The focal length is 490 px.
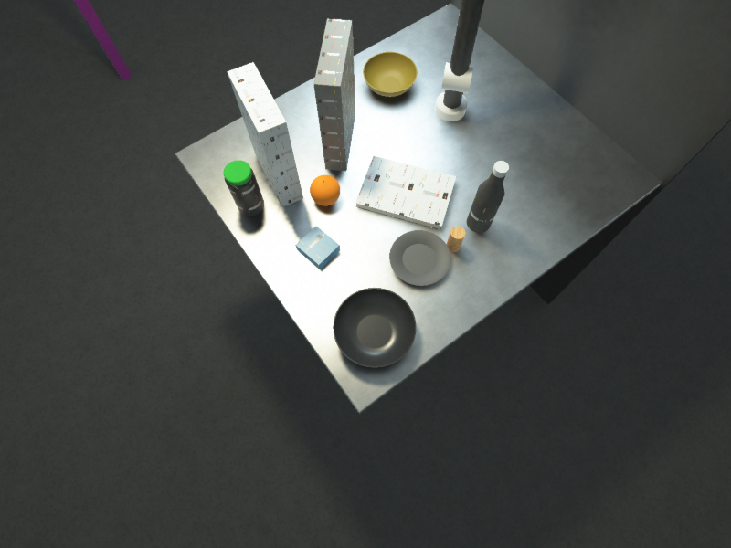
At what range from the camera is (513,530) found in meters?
1.74

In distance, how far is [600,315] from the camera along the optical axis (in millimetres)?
2058

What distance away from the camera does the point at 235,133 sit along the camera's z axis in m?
1.33

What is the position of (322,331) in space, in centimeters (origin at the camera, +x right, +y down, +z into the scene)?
(-9.9, 13.0, 110.3)

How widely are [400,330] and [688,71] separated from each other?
0.83 m

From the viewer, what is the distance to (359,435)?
1.87m

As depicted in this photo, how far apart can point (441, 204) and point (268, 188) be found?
448 mm

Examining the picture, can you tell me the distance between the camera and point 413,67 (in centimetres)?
136.7

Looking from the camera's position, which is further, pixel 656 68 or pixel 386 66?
pixel 386 66

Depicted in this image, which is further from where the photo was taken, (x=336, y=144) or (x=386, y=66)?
(x=386, y=66)

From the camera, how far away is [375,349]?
1.08 metres

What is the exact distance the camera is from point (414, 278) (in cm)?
114.2

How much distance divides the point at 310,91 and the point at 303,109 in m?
0.07

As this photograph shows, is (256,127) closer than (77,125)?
Yes

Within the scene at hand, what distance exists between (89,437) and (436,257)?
5.168 ft

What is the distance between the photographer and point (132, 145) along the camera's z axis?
2434 mm

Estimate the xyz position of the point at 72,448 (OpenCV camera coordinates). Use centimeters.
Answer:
(-112.1, 67.0, 185.8)
